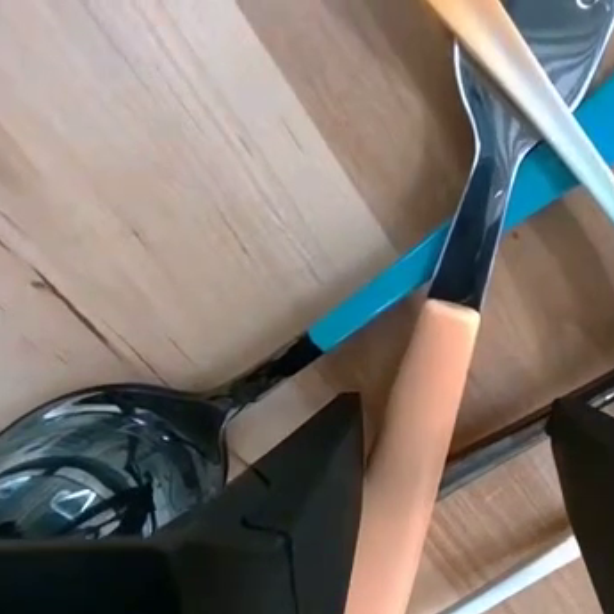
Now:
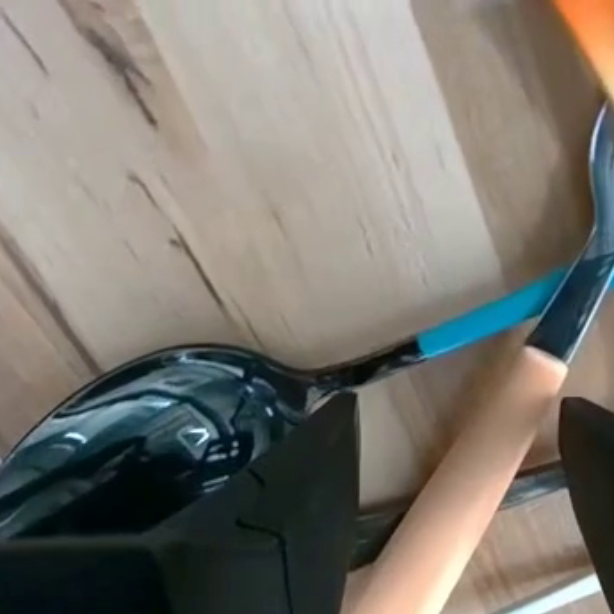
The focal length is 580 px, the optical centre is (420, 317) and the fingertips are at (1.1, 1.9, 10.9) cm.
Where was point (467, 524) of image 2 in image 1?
[414, 511]
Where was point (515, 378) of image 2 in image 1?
[425, 337]
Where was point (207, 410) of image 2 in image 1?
[93, 465]
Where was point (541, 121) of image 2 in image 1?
[391, 71]
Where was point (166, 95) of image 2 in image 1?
out of view
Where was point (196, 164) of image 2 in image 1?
[37, 194]
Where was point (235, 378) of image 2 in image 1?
[115, 415]
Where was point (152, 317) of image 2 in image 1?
[34, 367]
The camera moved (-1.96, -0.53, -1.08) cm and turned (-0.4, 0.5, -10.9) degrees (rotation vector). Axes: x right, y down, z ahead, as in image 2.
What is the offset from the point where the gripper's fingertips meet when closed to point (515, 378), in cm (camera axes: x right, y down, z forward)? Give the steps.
Same point in image 1: (425, 337)
Lens distortion: small
Corrected for the turn = (425, 337) rotated by (0.4, -0.5, 10.9) degrees = (416, 333)
Disparity in x = 416 - 515 = -99 px
Pixels from centre = 416 - 420 = -4 px
Depth = (focal length × move right - pixels from centre × move ahead) / disparity = (580 × (-1.96) - (-4) × (-1.08)) / (-99) = (-1136.8 - 4.32) / (-99) = -1141.12 / (-99) = 11.5 cm
Right of the camera = (x - centre x) × depth / focal length = (515 - 420) × 11.5 / 580 = 1.9 cm
Down from the camera = (y - centre y) × depth / focal length = (378 - 317) × 11.5 / 580 = 1.2 cm
Offset = (right, down, depth) - fingertips = (1.9, 1.2, 11.5) - (1.1, 1.9, 10.9) = (0.8, -0.7, 0.6) cm
If I closed now, would that point be between the fingertips? maybe
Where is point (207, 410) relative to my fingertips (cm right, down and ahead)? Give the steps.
Same point in image 1: (93, 465)
Lens distortion: small
Corrected for the turn = (93, 465) rotated by (0.4, -0.5, 10.9) degrees = (65, 396)
Disparity in x = 65 - 207 = -142 px
Pixels from centre = 65 - 420 = -355 px
Depth = (focal length × move right - pixels from centre × move ahead) / disparity = (580 × (-1.96) - (-355) × (-1.08)) / (-142) = (-1136.8 - 383.4) / (-142) = -1520.2 / (-142) = 10.7 cm
Right of the camera = (x - centre x) × depth / focal length = (207 - 420) × 10.7 / 580 = -3.9 cm
Down from the camera = (y - centre y) × depth / focal length = (410 - 317) × 10.7 / 580 = 1.7 cm
Offset = (right, down, depth) - fingertips = (-3.9, 1.7, 10.7) - (1.1, 1.9, 10.9) = (-5.0, -0.2, -0.2) cm
If I closed now, would that point be between the fingertips? no
